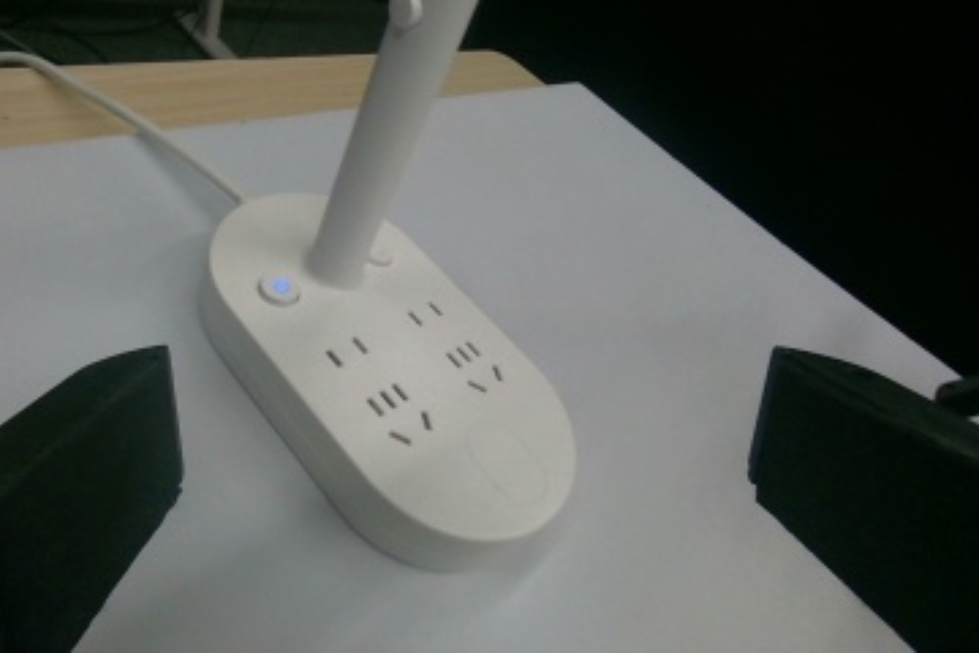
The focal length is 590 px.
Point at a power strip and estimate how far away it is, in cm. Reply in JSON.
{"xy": [417, 414], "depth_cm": 21.4}
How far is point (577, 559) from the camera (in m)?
0.239
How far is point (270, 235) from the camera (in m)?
0.246
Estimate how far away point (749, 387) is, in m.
0.359
